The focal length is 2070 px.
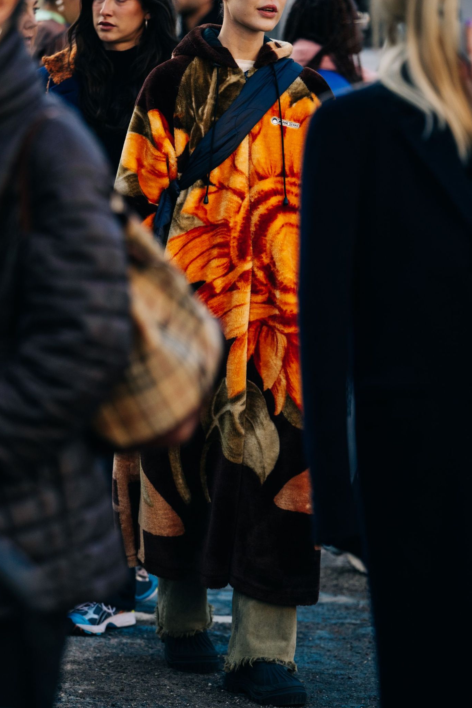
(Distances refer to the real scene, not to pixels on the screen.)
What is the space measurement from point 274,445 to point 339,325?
3005 millimetres

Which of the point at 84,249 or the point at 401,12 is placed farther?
the point at 401,12

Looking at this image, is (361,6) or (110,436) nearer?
(110,436)

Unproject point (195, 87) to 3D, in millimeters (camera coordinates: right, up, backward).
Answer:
(-134, 885, -6872)

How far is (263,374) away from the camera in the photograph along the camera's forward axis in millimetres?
6732

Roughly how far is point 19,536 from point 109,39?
564 cm

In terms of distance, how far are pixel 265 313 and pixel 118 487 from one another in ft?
3.22

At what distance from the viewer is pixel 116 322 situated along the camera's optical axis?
282 centimetres

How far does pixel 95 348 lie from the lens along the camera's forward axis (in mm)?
2795

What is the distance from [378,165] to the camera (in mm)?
3688

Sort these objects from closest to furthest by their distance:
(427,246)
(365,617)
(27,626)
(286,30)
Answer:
1. (27,626)
2. (427,246)
3. (365,617)
4. (286,30)

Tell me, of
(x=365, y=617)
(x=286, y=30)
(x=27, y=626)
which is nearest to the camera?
(x=27, y=626)

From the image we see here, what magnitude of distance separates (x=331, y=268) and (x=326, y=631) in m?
4.59

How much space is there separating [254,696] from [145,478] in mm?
879

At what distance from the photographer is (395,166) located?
3670 millimetres

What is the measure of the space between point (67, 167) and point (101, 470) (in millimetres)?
536

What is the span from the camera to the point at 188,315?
10.1ft

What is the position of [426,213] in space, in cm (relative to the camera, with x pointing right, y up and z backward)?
(33, 25, -361)

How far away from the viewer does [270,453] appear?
265 inches

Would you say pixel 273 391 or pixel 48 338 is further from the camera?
pixel 273 391

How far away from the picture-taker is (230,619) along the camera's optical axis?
8401 mm

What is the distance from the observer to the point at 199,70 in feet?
22.7

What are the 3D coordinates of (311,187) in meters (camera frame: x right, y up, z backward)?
(0.14, 0.30, -3.78)
